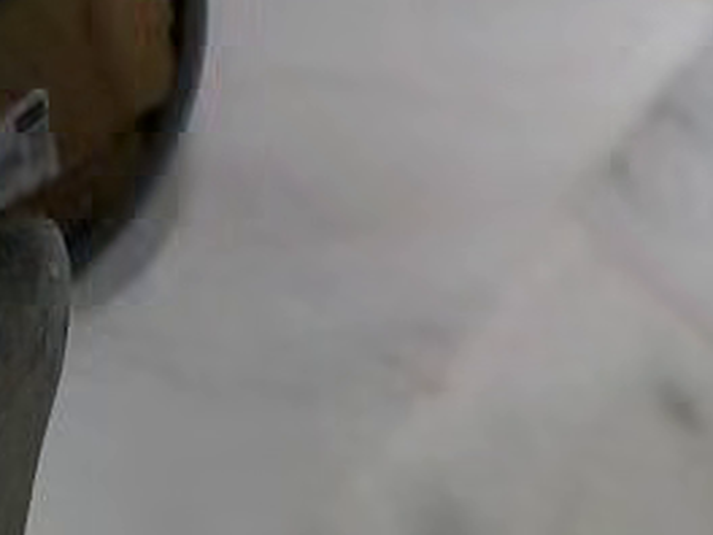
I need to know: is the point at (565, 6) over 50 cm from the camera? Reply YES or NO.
YES
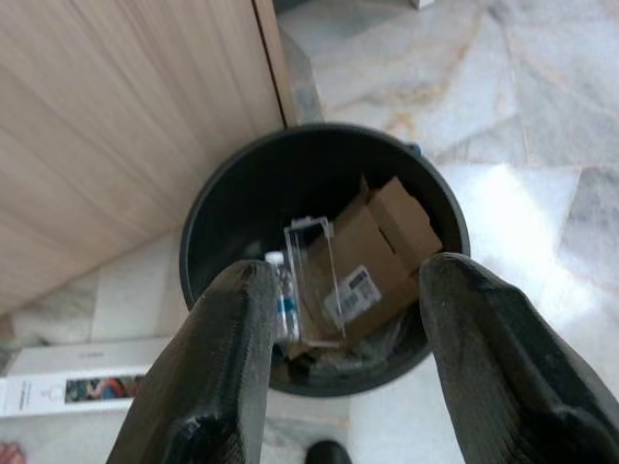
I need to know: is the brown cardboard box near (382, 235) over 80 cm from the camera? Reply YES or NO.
NO
